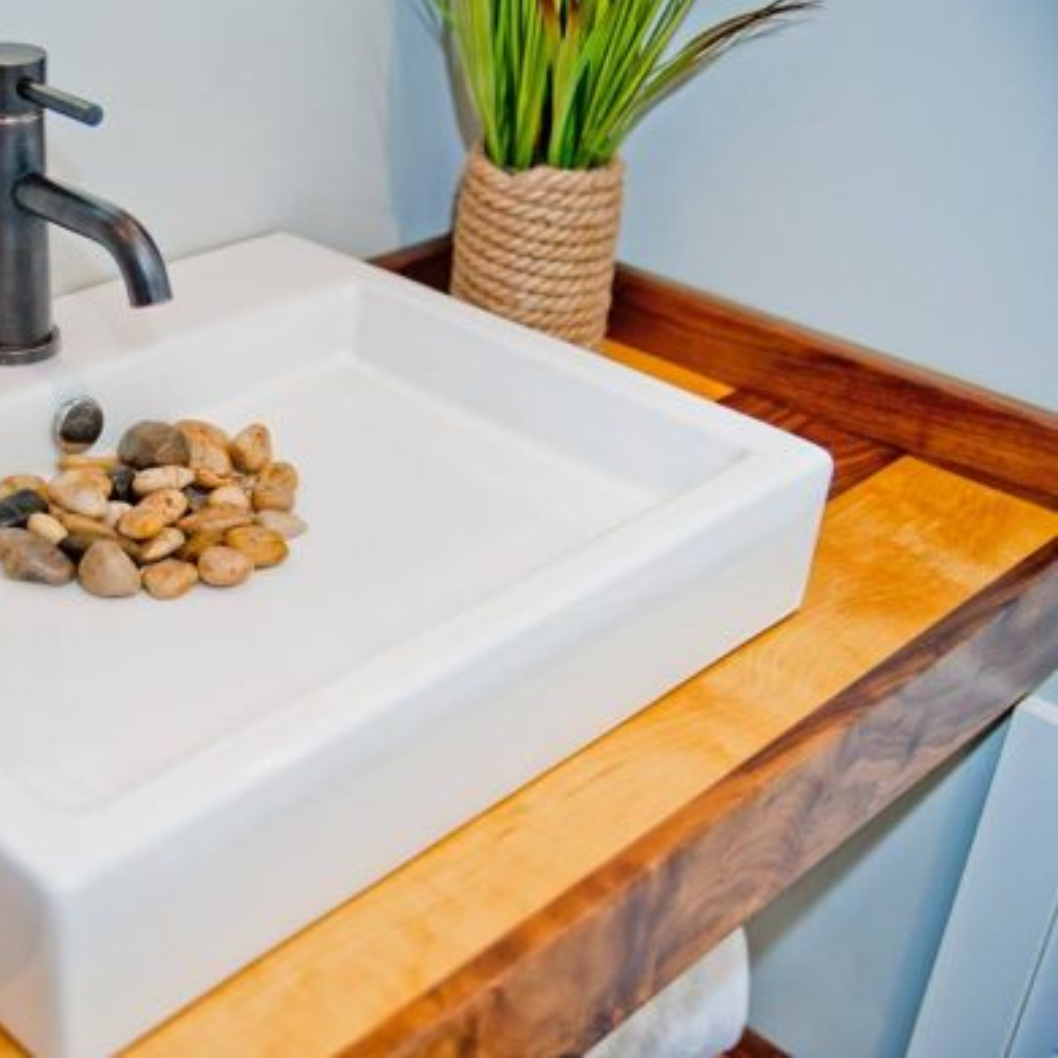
Going straight from the single-handle faucet located at (31, 207) to the pile of river rocks located at (139, 515) covers 0.17 meters.
Ranking the woven rope planter and the single-handle faucet located at (31, 207) by depth, the farther comes out as the woven rope planter.
In camera coordinates, the curved faucet spout has a depth of 1.32 meters.
From the camera's viewpoint, the closer of the pile of river rocks and point (886, 263) is the pile of river rocks.
